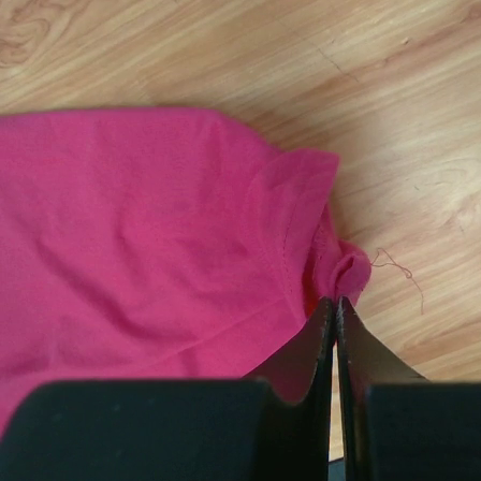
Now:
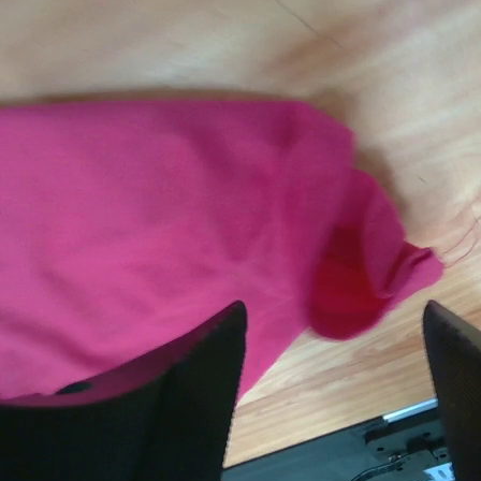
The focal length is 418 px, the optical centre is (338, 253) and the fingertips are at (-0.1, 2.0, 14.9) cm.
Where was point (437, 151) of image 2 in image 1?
[428, 165]
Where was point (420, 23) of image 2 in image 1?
[414, 68]
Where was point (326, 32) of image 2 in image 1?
[349, 72]
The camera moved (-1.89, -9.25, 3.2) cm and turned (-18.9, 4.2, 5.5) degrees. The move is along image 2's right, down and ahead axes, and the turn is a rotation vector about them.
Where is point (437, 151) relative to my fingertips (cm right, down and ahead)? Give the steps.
Same point in image 1: (428, 165)
Lens distortion: small
Without the rotation = (428, 165) rotated by (18.9, -4.2, -5.5) degrees = (389, -2)
Disparity in y = -2 − 151 = -153 px
Pixels from centre = -2 − 253 = -255 px
Depth = (focal length × move down − pixels from centre × move ahead) ÷ disparity = (418 × (-9.25) − (-255) × 3.2) ÷ (-153) = (-3866.5 − (-816)) ÷ (-153) = -3050.5 ÷ (-153) = 19.9 cm
Right of the camera = (x − centre x) × depth ÷ focal length = (437 − 338) × 19.9 ÷ 418 = 4.7 cm
Down from the camera = (y − centre y) × depth ÷ focal length = (151 − 253) × 19.9 ÷ 418 = -4.9 cm
Offset = (right, down, depth) − fingertips = (4.7, -4.9, 19.9) − (-0.1, 2.0, 14.9) = (4.8, -6.9, 5.0) cm
Would closing now pinch that exact spot? no
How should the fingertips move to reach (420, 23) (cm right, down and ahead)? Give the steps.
Same point in image 1: (414, 68)
Lens distortion: small
Without the rotation = (414, 68) rotated by (18.9, -4.2, -5.5) degrees = (367, -137)
Disparity in y = -137 − 23 = -160 px
Pixels from centre = -137 − 253 = -390 px
Depth = (focal length × move down − pixels from centre × move ahead) ÷ disparity = (418 × (-9.25) − (-390) × 3.2) ÷ (-160) = (-3866.5 − (-1248)) ÷ (-160) = -2618.5 ÷ (-160) = 16.4 cm
Right of the camera ≈ 3.2 cm
Down from the camera ≈ -9.2 cm
Offset = (right, down, depth) − fingertips = (3.2, -9.2, 16.4) − (-0.1, 2.0, 14.9) = (3.3, -11.2, 1.5) cm
Would closing now pinch that exact spot? no
